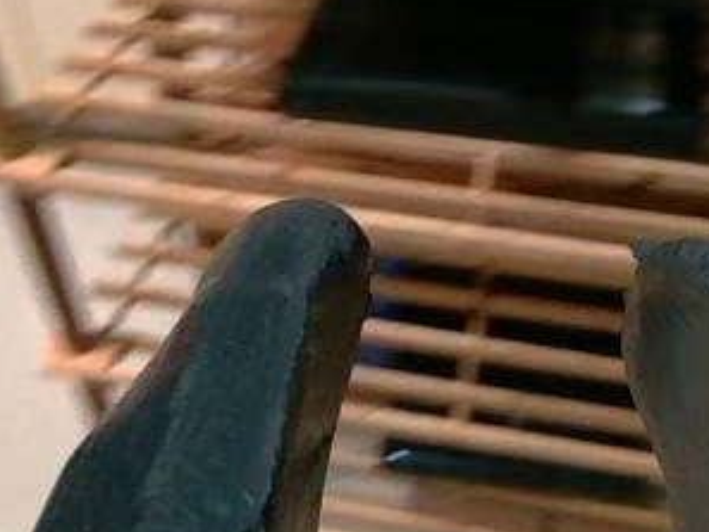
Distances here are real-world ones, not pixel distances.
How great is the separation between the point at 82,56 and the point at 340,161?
0.175 metres

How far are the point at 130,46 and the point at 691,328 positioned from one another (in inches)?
22.96

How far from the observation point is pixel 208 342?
7.1 cm

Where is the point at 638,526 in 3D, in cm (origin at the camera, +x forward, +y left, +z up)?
(77.7, -22.8, -20.8)

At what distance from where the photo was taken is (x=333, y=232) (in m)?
0.090

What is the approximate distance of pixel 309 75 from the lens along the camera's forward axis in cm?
56.5

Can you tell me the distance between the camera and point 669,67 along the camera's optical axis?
1.763 feet

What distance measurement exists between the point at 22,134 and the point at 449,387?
315 mm

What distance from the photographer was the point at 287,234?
8.7 cm

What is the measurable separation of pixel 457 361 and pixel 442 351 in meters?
0.033

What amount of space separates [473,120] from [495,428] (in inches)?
8.48

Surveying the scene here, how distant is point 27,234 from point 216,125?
5.71 inches

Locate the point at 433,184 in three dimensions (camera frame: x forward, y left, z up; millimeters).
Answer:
(523, -44, 45)

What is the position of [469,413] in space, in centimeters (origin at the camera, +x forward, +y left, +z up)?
(66.8, -8.0, -10.1)

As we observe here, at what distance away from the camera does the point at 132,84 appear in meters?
0.601

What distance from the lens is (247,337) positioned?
0.071m

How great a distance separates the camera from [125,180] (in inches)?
21.80

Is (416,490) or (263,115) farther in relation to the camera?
(416,490)

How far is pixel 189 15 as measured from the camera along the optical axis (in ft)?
2.221
